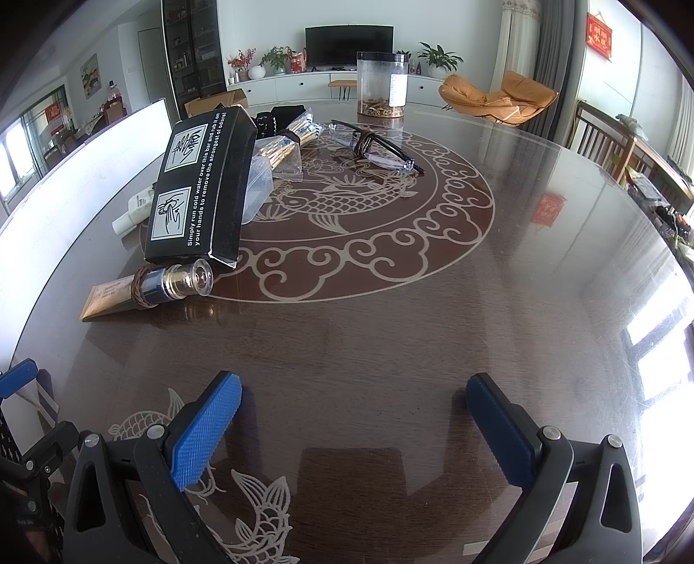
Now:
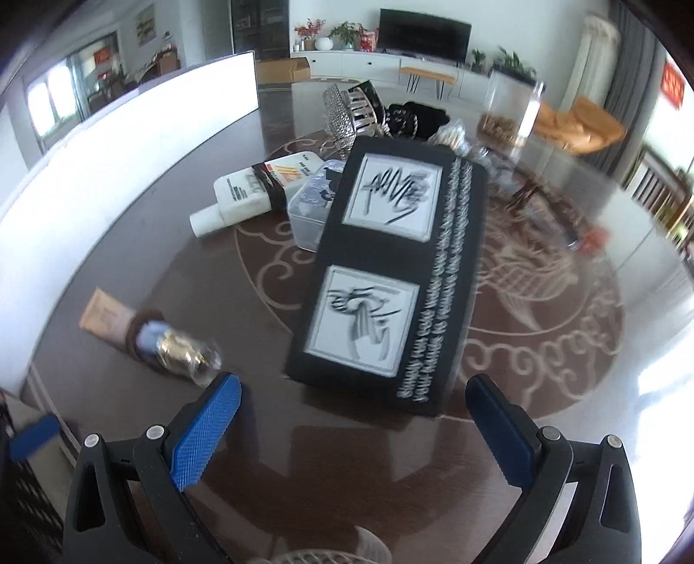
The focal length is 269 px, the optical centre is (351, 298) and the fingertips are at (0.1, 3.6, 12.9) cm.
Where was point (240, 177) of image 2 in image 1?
[144, 193]
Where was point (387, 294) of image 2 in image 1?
[179, 196]
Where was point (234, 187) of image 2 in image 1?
[140, 199]
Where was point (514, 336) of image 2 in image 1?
[316, 240]
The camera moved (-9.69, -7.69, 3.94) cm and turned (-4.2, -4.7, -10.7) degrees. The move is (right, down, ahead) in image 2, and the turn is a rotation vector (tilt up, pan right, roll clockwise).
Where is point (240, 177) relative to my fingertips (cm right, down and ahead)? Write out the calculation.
Match in image 1: (144, 193)
Lens distortion: too large to triangulate
Estimated depth ≈ 17.8 cm
Right of the camera ≈ -8.5 cm
Down from the camera ≈ -9.2 cm
From the fingertips = (right, down, depth) − fingertips = (-8.5, -9.2, 17.8) − (0.1, 3.6, 12.9) = (-8.6, -12.8, 4.9) cm
Between the fingers? no
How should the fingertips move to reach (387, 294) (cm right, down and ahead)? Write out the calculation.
Match in image 1: (179, 196)
Lens distortion: too large to triangulate
Estimated depth ≈ 9.3 cm
Right of the camera = (x − centre x) × depth / focal length = (387 − 351) × 9.3 / 269 = 1.2 cm
Down from the camera = (y − centre y) × depth / focal length = (294 − 298) × 9.3 / 269 = -0.1 cm
From the fingertips = (right, down, depth) − fingertips = (1.2, -0.1, 9.3) − (0.1, 3.6, 12.9) = (1.1, -3.7, -3.6) cm
Between the fingers? no
